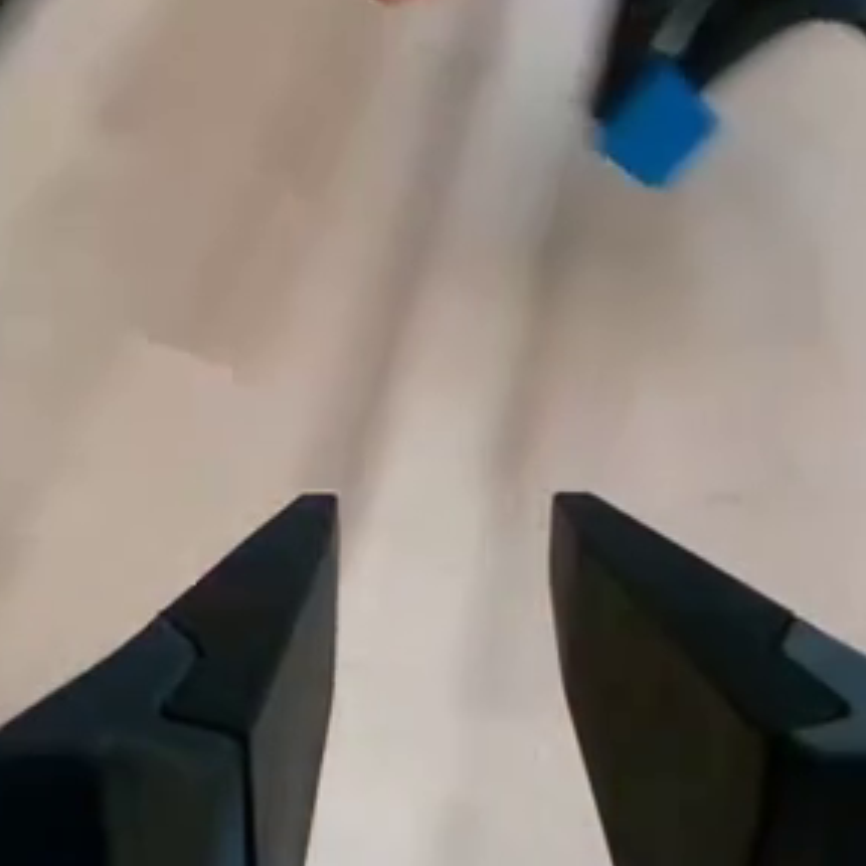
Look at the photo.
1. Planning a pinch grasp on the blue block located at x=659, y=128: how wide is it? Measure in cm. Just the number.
3.3
